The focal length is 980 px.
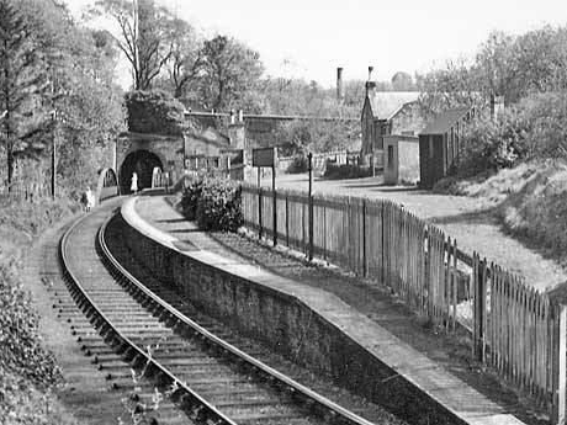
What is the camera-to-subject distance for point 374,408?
1142 centimetres

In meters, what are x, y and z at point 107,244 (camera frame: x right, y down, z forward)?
(-6.27, 1.14, 35.21)

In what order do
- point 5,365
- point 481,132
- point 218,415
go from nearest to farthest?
point 218,415, point 5,365, point 481,132

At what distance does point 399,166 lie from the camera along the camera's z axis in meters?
42.5

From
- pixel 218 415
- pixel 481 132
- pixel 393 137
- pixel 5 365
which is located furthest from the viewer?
pixel 393 137

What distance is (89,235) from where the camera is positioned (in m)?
38.5

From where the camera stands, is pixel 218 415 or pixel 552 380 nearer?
pixel 552 380

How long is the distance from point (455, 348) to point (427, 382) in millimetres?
2249

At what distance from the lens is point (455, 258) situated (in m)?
13.0

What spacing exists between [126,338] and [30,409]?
5.39m

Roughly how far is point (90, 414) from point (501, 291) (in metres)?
5.29

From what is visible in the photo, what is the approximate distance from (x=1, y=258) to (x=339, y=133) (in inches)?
2149

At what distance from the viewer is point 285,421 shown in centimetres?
1114

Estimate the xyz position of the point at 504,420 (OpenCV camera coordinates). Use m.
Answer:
(2.14, 2.01, 9.40)

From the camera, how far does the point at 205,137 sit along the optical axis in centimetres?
7570

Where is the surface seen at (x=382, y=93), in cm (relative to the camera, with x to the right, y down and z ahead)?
(727, -876, 7135)

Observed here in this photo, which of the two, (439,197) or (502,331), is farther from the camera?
(439,197)

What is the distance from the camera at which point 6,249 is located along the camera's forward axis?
29.5 meters

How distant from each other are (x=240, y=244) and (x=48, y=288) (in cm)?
523

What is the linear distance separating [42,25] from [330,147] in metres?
32.1

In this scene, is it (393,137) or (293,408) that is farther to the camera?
(393,137)

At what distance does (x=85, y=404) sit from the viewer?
12.9 meters

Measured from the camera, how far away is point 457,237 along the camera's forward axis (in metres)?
21.8
